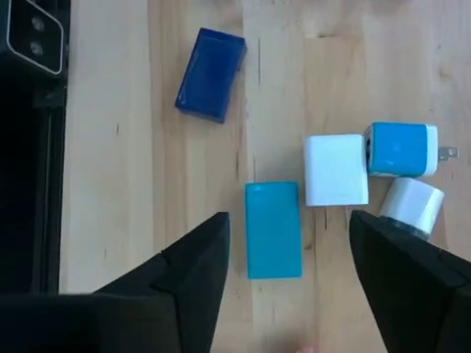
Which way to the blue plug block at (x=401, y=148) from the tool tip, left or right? right
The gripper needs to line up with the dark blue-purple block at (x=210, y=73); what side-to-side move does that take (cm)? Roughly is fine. left by 5 cm
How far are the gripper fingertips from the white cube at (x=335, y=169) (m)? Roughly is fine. ~0.10 m
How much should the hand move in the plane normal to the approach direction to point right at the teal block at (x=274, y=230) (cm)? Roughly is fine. left by 1 cm / down by 5 cm
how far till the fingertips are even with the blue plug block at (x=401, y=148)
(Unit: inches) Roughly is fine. ~4 in
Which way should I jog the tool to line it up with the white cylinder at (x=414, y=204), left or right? right
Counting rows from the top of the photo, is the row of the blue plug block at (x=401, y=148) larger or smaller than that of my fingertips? smaller
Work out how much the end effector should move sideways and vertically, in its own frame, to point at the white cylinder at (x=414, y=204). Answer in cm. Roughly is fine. right by 8 cm / down by 3 cm
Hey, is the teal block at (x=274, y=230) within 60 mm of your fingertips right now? no
